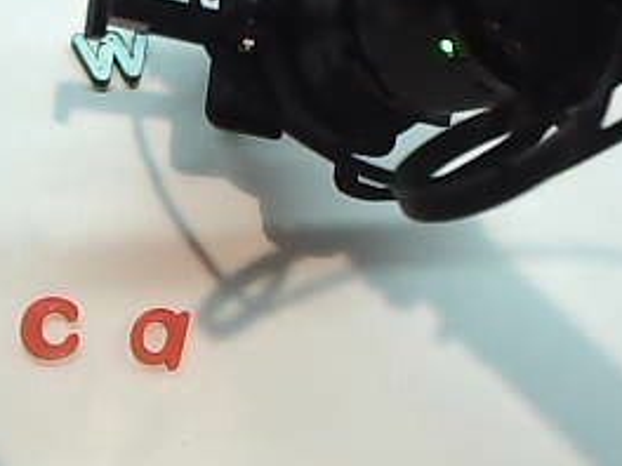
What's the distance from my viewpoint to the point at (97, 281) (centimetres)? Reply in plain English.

It's about 41.9 centimetres away.

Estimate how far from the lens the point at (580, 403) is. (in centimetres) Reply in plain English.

Roughly 45.5 centimetres from the viewpoint.

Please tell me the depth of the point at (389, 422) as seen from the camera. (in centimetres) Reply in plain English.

Close to 43.2 centimetres.

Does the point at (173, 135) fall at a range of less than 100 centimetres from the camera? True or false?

true

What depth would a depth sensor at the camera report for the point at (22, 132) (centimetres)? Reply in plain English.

Around 42.9 centimetres.

